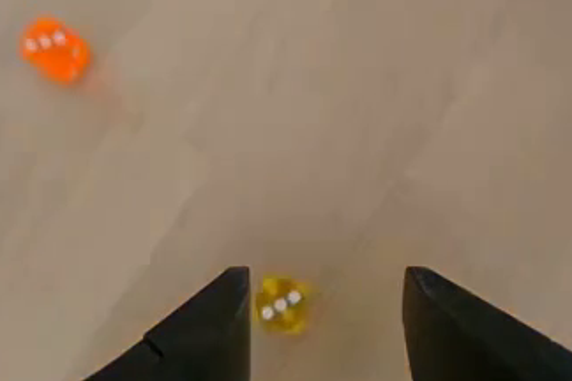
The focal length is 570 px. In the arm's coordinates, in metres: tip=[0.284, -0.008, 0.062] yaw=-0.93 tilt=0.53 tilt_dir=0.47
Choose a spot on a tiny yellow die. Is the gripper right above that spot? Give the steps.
Tiny yellow die: pixel (285, 304)
Going straight down, the gripper lands at: (289, 294)
Gap right in the image ~ -0.002 m
Gap up in the image ~ -0.002 m
Image right, in the arm's axes = (cos(yaw), sin(yaw)) = (cos(-0.93), sin(-0.93)) = (0.598, -0.802)
Image up, in the arm's axes = (-sin(yaw), cos(yaw)) = (0.802, 0.598)
Move = gap right * image right + gap up * image up = -0.002 * (0.598, -0.802) + (-0.002) * (0.802, 0.598) = (-0.003, 0.000) m
New position = tip + move = (0.284, -0.008) + (-0.003, 0.000) = (0.281, -0.008) m
Length of the move = sqrt((-0.003)**2 + 0.000**2) = 0.003 m
Lined up (within 0.02 m)? 0.003 < 0.02, so yes
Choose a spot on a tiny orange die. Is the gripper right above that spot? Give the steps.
Tiny orange die: pixel (53, 50)
Going straight down, the gripper lands at: (289, 294)
Gap right in the image ~ -0.066 m
Gap up in the image ~ 0.068 m
Image right, in the arm's axes = (cos(yaw), sin(yaw)) = (cos(-0.93), sin(-0.93)) = (0.598, -0.802)
Image up, in the arm's axes = (-sin(yaw), cos(yaw)) = (0.802, 0.598)
Move = gap right * image right + gap up * image up = -0.066 * (0.598, -0.802) + 0.068 * (0.802, 0.598) = (0.015, 0.094) m
New position = tip + move = (0.284, -0.008) + (0.015, 0.094) = (0.299, 0.086) m
Length of the move = sqrt(0.015**2 + 0.094**2) = 0.095 m
Lined up (within 0.02 m)? 0.095 >= 0.02, so no
